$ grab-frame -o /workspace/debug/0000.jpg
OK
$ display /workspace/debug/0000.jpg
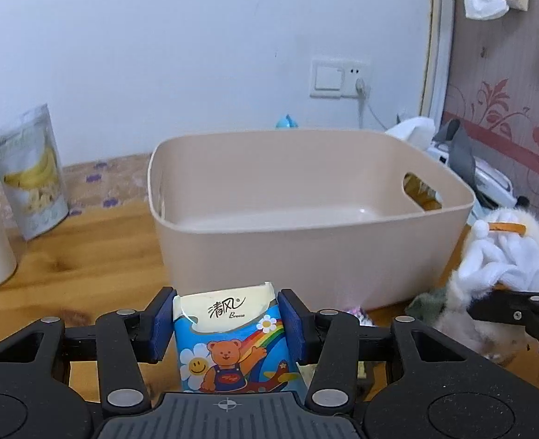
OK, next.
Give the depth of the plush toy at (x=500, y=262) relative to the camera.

about 0.169 m

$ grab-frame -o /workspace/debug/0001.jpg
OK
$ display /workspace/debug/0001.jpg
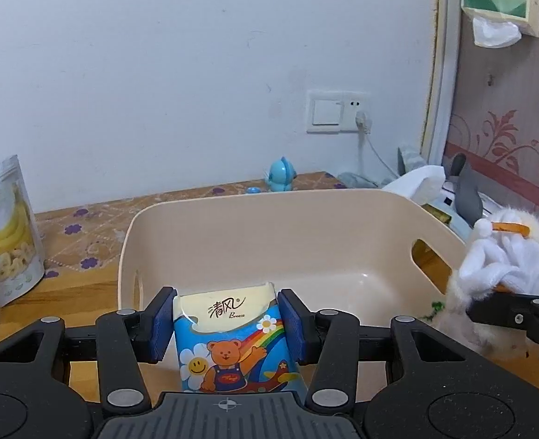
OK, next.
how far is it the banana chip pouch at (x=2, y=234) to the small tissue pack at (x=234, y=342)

about 0.348 m

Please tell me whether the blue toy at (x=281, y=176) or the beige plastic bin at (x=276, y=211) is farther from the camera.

the blue toy

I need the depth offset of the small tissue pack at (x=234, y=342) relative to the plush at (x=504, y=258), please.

about -0.042 m

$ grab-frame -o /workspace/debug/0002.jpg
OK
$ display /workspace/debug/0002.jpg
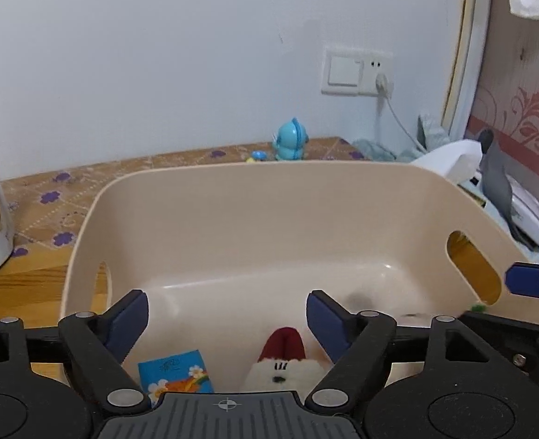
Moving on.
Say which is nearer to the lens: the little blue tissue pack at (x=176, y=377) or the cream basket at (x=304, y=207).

the little blue tissue pack

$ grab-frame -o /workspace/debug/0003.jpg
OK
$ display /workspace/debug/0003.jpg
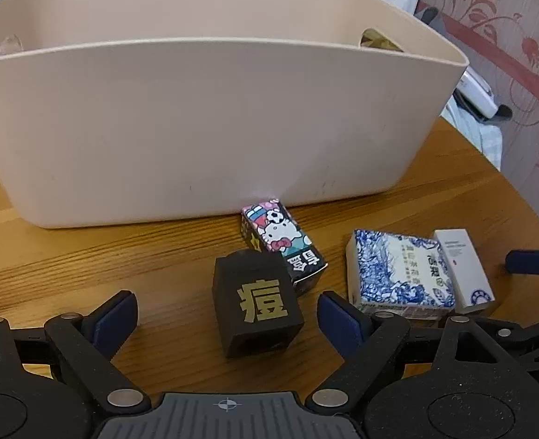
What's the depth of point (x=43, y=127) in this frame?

about 0.117 m

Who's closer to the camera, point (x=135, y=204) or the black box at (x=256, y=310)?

the black box at (x=256, y=310)

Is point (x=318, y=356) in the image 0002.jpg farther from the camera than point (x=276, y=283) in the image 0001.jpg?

no

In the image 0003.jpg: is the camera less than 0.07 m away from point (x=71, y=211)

no

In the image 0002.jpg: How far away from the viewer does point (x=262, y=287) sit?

about 0.321 m

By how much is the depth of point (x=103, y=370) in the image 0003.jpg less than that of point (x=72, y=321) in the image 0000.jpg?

0.213 m

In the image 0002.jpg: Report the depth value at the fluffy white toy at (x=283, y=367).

about 0.218 m

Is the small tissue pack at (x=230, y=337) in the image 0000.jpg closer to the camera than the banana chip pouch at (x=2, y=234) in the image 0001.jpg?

yes

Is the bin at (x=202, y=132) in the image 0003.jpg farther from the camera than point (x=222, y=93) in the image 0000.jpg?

no

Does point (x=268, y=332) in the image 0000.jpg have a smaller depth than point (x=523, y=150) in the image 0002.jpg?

yes

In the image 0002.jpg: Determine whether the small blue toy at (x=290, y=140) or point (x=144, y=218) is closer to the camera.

point (x=144, y=218)

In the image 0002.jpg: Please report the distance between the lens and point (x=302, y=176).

about 0.288 m

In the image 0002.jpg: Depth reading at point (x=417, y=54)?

about 0.649 m

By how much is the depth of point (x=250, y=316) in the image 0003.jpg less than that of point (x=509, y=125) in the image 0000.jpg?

0.549 m

